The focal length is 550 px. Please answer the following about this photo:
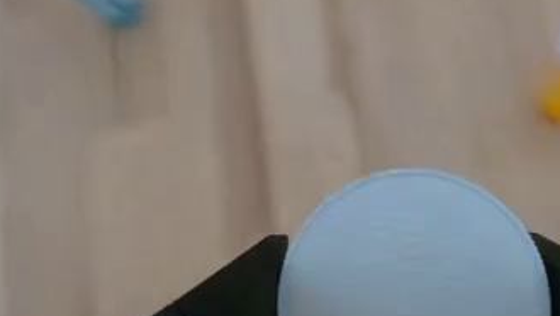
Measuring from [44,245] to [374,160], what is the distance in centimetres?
16.6

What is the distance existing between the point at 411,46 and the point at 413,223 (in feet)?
0.624

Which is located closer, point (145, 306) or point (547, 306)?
point (547, 306)

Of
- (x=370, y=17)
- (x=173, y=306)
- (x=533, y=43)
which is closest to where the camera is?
(x=173, y=306)

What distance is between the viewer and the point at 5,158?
0.982 feet

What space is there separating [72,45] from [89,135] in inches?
2.05

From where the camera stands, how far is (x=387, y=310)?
85 mm

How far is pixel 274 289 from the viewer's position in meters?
0.090

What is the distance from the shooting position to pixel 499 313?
82mm

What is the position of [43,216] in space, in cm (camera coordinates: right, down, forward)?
(-11.6, 2.9, 28.7)

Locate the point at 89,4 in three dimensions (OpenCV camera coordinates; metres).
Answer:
(-0.093, -0.076, 0.283)

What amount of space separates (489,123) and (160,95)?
0.533 ft

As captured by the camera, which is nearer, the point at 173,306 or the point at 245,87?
the point at 173,306

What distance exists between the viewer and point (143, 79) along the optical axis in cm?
29.1

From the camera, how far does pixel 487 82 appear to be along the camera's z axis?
0.249 m

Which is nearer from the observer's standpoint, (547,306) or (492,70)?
(547,306)

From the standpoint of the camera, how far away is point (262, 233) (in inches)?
10.17

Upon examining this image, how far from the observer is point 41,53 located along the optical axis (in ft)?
1.014

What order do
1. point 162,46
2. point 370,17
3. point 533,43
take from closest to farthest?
point 533,43, point 370,17, point 162,46

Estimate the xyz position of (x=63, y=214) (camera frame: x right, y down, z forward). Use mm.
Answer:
(-105, 28, 284)

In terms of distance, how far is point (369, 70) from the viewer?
264mm

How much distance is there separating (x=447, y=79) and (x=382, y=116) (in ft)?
0.116

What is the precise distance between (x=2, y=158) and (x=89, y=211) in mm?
58
